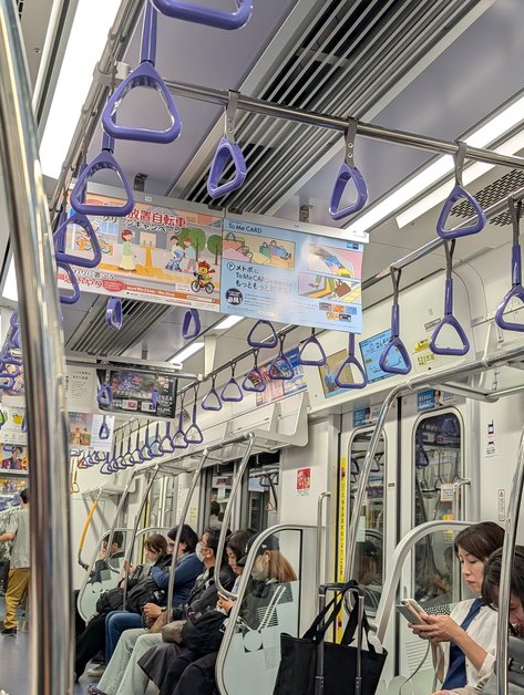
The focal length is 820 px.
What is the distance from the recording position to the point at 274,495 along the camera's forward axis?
26.4ft

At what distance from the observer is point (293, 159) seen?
4109mm

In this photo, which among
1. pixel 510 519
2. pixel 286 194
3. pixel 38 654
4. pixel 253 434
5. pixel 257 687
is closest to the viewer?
pixel 38 654

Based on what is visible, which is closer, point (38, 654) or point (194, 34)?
point (38, 654)

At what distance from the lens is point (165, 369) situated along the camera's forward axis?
8.25 metres

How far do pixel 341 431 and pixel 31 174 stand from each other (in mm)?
6359

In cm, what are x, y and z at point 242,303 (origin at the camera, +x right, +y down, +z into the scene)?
(-10, -21, 401)

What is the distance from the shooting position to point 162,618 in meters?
7.58

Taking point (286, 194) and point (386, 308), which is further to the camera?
point (386, 308)

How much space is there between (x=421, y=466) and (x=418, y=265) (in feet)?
4.67

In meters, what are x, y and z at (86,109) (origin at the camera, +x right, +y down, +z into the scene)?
(-0.68, -0.92, 3.16)

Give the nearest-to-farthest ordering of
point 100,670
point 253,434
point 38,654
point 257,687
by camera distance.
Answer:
point 38,654 → point 257,687 → point 253,434 → point 100,670

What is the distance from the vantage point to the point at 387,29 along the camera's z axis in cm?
303

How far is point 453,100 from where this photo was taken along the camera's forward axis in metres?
3.54

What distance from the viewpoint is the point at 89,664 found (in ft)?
29.8

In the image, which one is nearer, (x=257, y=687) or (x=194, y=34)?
(x=194, y=34)

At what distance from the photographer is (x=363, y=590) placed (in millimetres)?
3726

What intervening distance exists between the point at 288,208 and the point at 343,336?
8.10ft

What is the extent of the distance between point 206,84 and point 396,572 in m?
2.39

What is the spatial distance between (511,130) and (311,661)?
8.32 feet

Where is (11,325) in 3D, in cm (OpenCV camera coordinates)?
(-209, -18, 682)

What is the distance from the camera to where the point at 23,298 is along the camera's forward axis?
0.69 m

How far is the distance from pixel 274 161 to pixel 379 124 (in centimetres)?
59
